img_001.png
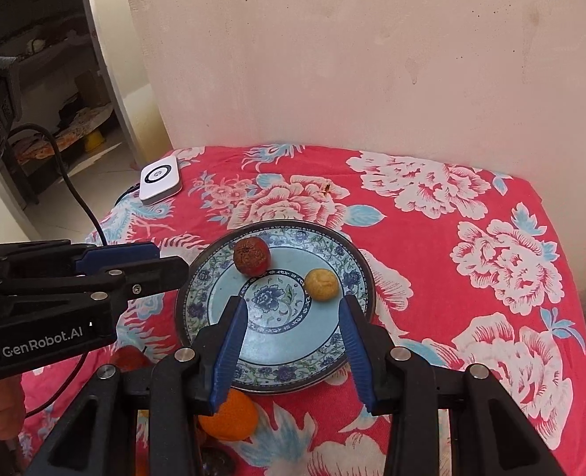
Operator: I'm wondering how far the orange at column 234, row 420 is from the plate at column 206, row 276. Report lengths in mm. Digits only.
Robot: 125
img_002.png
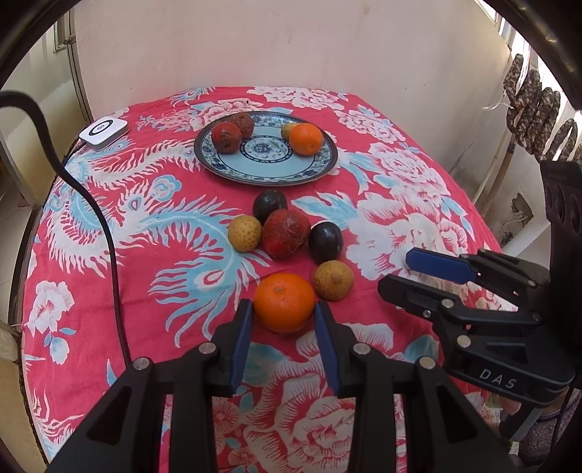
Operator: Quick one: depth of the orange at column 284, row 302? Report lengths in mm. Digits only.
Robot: 110
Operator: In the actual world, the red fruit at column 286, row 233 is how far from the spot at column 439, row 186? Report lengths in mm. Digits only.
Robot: 258
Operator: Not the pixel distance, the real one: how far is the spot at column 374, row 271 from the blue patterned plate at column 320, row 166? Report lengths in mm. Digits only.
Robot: 114
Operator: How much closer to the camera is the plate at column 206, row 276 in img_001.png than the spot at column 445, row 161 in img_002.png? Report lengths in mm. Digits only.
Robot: 531
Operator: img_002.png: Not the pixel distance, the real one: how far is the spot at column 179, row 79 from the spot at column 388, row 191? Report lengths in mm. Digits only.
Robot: 373
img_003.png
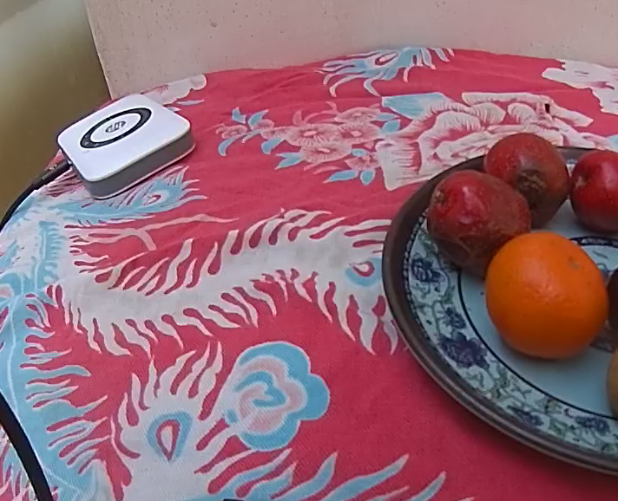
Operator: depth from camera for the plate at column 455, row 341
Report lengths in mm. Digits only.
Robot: 140
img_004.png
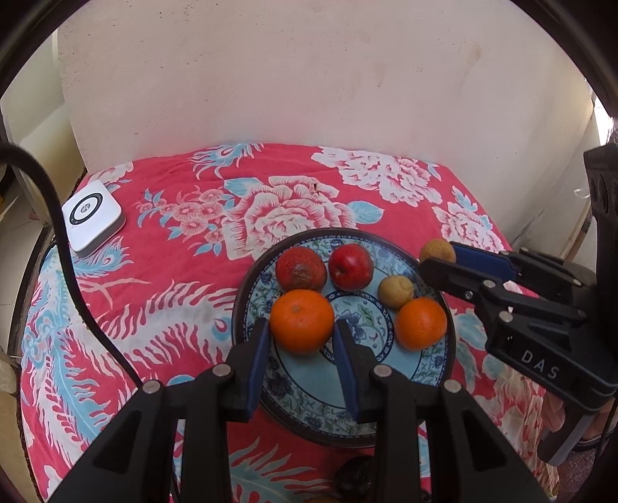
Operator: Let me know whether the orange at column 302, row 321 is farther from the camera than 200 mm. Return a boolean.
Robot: False
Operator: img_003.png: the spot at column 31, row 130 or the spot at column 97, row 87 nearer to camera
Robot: spot at column 31, row 130
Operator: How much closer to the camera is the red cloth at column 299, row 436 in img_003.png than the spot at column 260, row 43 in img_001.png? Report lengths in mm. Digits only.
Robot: 131
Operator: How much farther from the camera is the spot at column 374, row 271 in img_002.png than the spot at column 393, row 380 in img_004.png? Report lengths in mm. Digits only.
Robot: 89
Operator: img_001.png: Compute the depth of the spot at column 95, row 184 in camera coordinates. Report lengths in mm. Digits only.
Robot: 1610
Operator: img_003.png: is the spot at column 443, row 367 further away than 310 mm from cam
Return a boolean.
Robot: False
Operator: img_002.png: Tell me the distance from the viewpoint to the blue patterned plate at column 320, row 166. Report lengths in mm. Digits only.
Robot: 207
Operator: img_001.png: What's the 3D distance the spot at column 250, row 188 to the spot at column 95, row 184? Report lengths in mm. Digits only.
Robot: 1959
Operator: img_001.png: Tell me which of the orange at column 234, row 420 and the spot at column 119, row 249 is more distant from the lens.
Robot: spot at column 119, row 249
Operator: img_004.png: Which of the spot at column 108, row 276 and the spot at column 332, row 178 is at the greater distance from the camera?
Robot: spot at column 332, row 178
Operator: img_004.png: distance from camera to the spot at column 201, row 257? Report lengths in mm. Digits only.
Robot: 160
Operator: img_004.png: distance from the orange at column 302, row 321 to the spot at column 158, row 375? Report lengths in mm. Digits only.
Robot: 92
